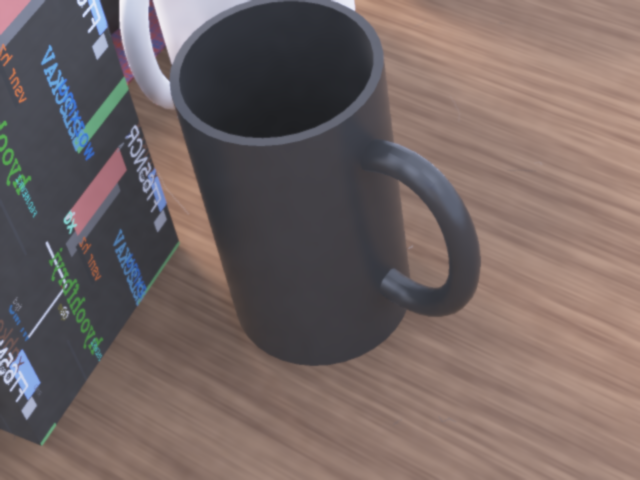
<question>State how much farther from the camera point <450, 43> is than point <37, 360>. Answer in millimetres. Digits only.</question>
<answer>120</answer>
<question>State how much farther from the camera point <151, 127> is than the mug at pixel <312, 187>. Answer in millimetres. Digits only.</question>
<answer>157</answer>
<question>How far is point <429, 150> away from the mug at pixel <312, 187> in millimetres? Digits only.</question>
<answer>139</answer>
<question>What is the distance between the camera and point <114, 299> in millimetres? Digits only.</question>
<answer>469</answer>
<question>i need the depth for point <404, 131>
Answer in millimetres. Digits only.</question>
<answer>525</answer>
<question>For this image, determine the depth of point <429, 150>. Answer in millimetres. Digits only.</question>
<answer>517</answer>
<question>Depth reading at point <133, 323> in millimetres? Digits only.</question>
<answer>481</answer>
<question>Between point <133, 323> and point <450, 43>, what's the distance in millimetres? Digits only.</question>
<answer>184</answer>
